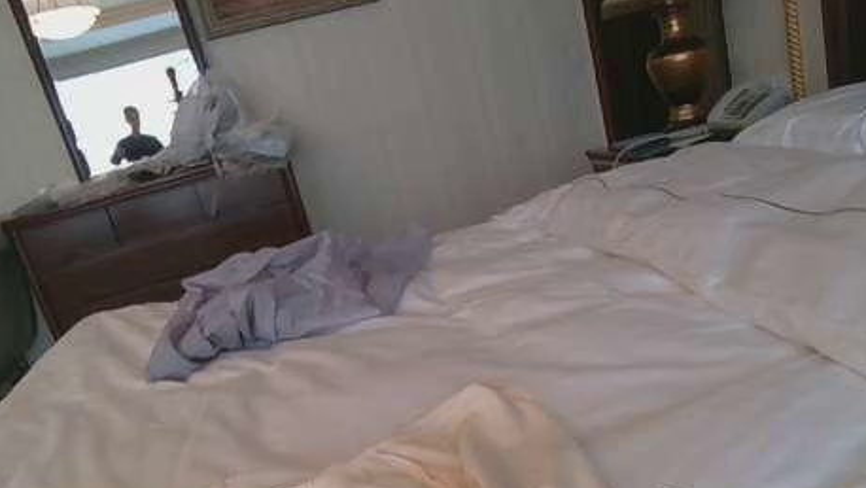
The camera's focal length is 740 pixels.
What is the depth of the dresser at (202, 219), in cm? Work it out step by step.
Physical span: about 112.5 cm
Edges: (28, 273), (297, 190)
Span in pixels = sqrt((297 - 28)^2 + (273 - 190)^2) = 282 px
Distance from the camera = focal length * physical span / span in pixels = 740 * 112.5 / 282 = 295.2 cm
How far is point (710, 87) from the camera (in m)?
2.46
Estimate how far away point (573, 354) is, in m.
0.80
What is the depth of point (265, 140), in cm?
299.8
